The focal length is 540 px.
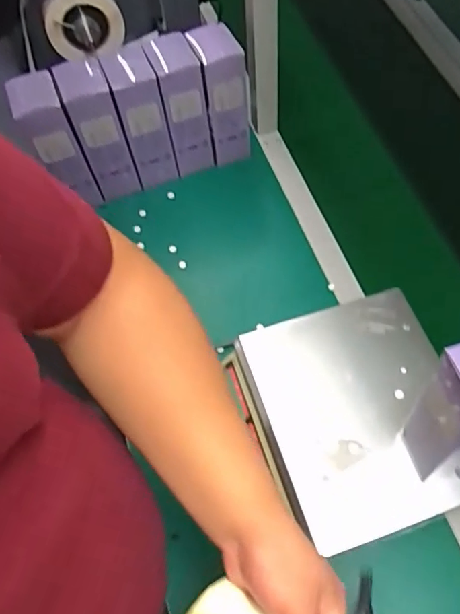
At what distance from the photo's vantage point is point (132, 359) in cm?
41.2

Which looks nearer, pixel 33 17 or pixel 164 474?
pixel 164 474

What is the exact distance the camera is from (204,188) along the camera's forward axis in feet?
3.050

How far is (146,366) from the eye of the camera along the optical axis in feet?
1.340

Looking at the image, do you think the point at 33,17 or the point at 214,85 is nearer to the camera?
the point at 214,85

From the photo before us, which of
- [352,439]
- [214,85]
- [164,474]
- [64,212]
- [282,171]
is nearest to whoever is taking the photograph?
[64,212]

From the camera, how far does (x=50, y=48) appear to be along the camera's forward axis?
3.184ft

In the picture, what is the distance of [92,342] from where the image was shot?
1.397 feet

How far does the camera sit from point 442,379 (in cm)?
60.0

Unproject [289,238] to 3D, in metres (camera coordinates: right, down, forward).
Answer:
(0.098, -0.109, 0.883)

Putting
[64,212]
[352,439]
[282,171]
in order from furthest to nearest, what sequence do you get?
[282,171], [352,439], [64,212]

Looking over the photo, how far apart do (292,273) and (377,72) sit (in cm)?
67.6

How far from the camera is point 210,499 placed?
401 millimetres

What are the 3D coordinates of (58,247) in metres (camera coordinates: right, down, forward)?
(-0.111, -0.038, 0.369)

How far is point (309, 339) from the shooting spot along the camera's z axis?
0.665 meters

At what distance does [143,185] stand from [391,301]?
479 mm

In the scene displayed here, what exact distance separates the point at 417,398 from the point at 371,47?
0.933 metres

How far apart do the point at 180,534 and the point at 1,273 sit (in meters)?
0.460

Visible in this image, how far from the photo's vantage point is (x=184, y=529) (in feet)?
2.167

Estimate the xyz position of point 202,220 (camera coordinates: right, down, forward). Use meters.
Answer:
(-0.043, -0.140, 0.915)

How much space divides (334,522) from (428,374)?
203 millimetres

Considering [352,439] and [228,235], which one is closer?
[352,439]

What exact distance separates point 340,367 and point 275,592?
12.13 inches
